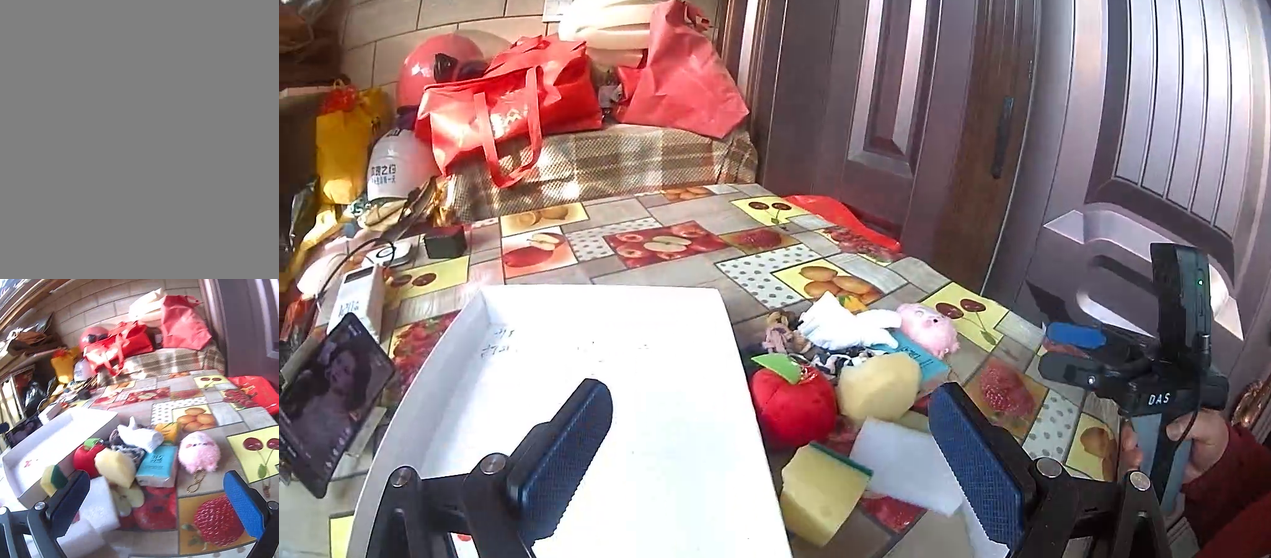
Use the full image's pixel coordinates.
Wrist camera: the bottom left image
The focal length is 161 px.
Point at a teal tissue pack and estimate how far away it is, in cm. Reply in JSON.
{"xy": [158, 464], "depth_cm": 22.5}
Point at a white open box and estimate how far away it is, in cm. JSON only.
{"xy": [54, 446], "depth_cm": 37.9}
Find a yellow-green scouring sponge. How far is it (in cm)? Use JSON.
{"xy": [53, 480], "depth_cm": 19.6}
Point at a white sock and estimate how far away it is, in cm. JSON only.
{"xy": [143, 437], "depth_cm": 25.0}
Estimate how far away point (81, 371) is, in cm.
99.7
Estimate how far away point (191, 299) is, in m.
0.819
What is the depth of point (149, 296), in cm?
69.4
